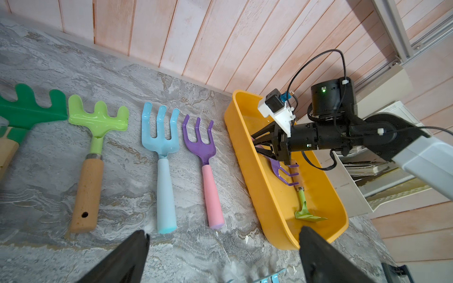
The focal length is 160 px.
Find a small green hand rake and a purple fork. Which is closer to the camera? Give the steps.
Small green hand rake: pixel (98, 121), depth ≈ 23.8 cm
Purple fork: pixel (202, 149), depth ≈ 32.3 cm
Compare the depths: 23.8 < 32.3
Answer: small green hand rake
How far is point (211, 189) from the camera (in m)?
0.275
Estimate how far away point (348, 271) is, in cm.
6.1
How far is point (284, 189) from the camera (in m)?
0.402
